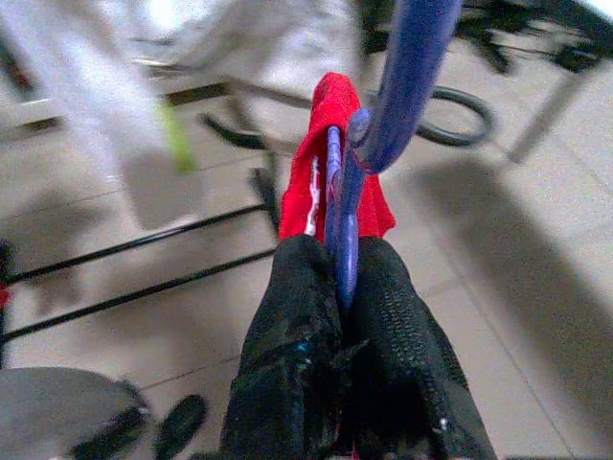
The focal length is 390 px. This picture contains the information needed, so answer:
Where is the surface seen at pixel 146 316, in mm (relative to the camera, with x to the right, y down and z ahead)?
(-369, 212, 893)

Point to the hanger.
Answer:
(402, 85)

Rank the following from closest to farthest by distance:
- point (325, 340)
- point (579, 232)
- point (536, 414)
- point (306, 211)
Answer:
point (325, 340)
point (306, 211)
point (536, 414)
point (579, 232)

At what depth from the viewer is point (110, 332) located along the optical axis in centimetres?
87.5

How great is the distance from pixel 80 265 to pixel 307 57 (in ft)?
2.67

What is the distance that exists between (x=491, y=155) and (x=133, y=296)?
1098mm

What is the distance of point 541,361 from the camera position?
84.1 cm

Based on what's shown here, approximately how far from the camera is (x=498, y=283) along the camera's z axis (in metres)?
0.94

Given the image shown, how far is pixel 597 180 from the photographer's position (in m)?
1.12

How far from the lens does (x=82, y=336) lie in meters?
0.87

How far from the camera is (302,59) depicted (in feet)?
1.72

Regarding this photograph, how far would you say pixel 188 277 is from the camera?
0.94 m

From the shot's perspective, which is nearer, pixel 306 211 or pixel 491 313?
pixel 306 211

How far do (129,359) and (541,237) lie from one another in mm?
1062

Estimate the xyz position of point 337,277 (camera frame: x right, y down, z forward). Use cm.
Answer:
(0.6, 1.0, 7.3)

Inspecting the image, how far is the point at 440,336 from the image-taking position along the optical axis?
6.3 centimetres

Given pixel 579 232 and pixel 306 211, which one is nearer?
pixel 306 211
